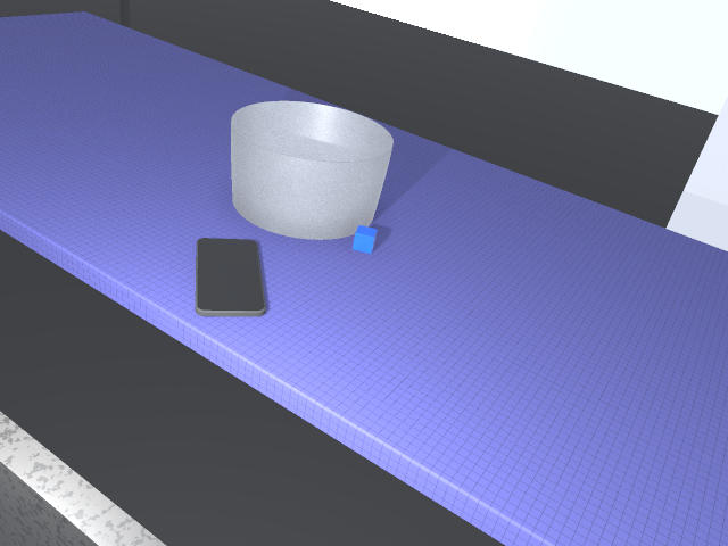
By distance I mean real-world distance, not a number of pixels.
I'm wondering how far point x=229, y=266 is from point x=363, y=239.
Approx. 7.0 inches.

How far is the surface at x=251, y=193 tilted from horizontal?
Approx. 85 degrees.

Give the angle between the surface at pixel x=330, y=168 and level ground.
Approx. 88 degrees.

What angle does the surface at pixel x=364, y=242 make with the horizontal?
Approx. 89 degrees.

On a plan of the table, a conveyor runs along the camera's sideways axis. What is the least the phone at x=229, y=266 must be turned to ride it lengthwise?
Approx. 78 degrees.

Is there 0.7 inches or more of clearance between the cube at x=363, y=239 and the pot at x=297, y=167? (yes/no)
No.

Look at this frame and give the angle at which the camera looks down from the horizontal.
Approx. 32 degrees.

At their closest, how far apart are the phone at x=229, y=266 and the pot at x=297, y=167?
Approx. 1.7 inches.

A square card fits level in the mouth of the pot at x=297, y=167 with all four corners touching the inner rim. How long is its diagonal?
Approx. 8.4 inches.

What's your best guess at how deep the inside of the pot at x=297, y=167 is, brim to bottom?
Approx. 4.3 inches.

